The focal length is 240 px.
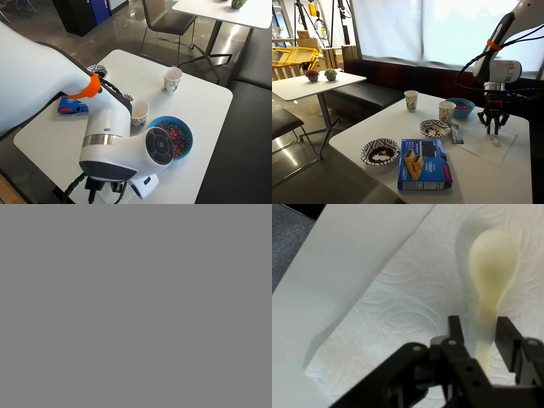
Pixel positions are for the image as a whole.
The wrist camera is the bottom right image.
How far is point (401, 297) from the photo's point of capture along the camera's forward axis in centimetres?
18.4

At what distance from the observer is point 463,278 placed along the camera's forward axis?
180 millimetres

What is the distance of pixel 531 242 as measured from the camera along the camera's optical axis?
0.579 feet

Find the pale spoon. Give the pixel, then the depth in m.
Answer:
[493, 260], 0.173 m

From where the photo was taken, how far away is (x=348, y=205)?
19.7cm

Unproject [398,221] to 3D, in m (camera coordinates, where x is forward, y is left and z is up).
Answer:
(0.191, 0.007, 0.066)

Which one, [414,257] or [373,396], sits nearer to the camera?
[373,396]

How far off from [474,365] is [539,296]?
0.11 m

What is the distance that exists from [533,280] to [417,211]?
0.341ft

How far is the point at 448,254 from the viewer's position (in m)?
0.18

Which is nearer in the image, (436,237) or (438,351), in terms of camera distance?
(438,351)

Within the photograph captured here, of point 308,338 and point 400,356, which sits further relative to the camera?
point 308,338

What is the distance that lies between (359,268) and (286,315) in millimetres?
65

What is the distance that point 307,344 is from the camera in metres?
0.19

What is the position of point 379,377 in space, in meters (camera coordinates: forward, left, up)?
(0.100, 0.011, -0.029)

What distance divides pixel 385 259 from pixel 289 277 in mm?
75

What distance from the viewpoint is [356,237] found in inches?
7.62

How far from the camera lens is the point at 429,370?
117mm
